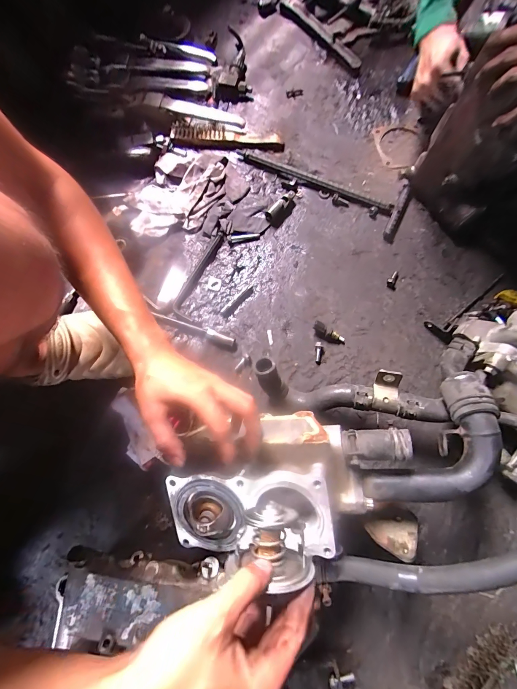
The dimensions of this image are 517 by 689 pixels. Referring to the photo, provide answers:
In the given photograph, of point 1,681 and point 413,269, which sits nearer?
point 1,681

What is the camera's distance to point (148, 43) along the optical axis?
64.8 cm

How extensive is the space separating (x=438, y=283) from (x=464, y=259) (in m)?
0.088

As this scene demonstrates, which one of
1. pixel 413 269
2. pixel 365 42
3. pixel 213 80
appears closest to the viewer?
pixel 413 269

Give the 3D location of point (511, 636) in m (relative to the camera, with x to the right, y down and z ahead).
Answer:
(0.346, 0.400, 0.413)

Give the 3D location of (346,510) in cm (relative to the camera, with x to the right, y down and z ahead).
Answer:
(10.1, 19.1, 34.8)

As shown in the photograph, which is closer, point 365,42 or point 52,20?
point 52,20

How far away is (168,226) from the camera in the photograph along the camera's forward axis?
579 millimetres

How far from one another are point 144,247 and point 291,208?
0.971 ft

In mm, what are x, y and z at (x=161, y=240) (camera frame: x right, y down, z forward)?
(-185, -198, 575)

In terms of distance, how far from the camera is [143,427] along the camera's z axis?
1.446 ft

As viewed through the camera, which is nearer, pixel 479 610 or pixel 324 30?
pixel 479 610

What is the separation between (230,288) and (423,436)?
0.412 metres

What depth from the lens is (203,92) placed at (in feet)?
2.100

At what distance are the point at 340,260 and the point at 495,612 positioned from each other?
0.585 metres

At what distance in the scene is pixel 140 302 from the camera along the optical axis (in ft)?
1.139

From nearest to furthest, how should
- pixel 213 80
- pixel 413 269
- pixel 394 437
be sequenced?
pixel 394 437
pixel 413 269
pixel 213 80

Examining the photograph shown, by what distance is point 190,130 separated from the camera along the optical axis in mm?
627

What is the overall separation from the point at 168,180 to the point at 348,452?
23.29 inches

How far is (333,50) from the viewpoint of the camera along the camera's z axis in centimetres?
69.8

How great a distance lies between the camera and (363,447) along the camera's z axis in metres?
0.350

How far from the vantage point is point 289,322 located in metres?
0.537

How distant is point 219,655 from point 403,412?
0.340m
